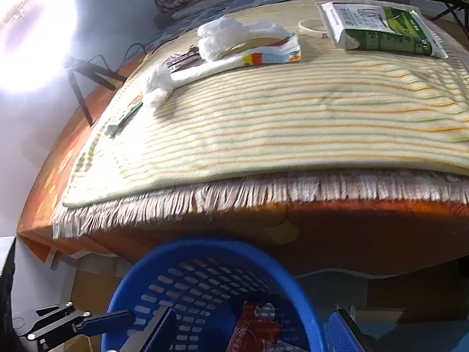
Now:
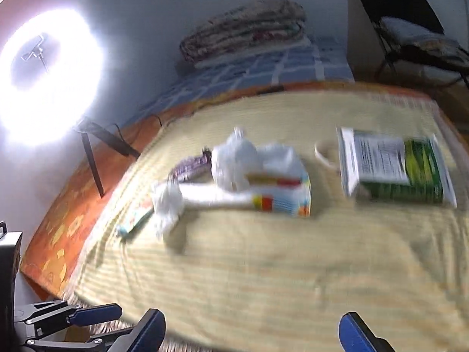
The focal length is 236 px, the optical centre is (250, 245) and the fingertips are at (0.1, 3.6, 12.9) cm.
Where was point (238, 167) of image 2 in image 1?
[224, 32]
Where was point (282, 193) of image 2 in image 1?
[271, 49]
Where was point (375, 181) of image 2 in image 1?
[360, 29]
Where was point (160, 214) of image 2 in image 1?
[149, 93]
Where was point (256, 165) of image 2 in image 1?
[242, 31]
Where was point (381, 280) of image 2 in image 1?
[388, 95]
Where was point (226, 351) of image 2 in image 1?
[226, 176]
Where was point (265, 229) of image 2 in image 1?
[257, 76]
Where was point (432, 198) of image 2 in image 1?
[421, 46]
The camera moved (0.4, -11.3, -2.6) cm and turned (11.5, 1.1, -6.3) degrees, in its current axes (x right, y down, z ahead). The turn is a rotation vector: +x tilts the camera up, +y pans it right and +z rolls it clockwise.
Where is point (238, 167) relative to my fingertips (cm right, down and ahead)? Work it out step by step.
Match in image 1: (224, 32)
Lens distortion: too large to triangulate
Depth by eye ≈ 24.7 cm
Right of the camera ≈ -1.3 cm
Down from the camera ≈ -8.6 cm
From the fingertips = (right, down, depth) − fingertips = (-1.3, -8.6, 24.7) − (0.1, 3.6, 12.9) = (-1.4, -12.2, 11.8) cm
Is that point where the fingertips would close? no
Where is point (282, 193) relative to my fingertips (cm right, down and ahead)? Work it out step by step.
Match in image 1: (271, 49)
Lens distortion: too large to triangulate
Depth by eye ≈ 25.8 cm
Right of the camera ≈ 3.6 cm
Down from the camera ≈ -5.9 cm
From the fingertips = (right, down, depth) − fingertips = (3.6, -5.9, 25.8) − (0.1, 3.6, 12.9) = (3.5, -9.5, 12.9) cm
Is that point where the fingertips would close? no
